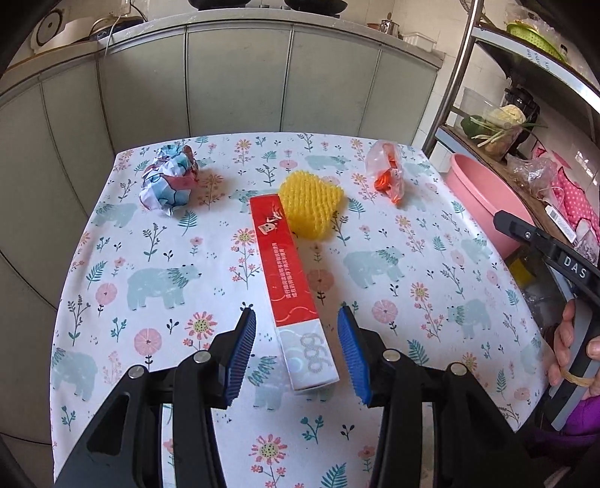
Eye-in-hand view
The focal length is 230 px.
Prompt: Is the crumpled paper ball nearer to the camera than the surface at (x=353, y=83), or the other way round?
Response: the crumpled paper ball

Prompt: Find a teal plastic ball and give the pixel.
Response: I don't see a teal plastic ball.

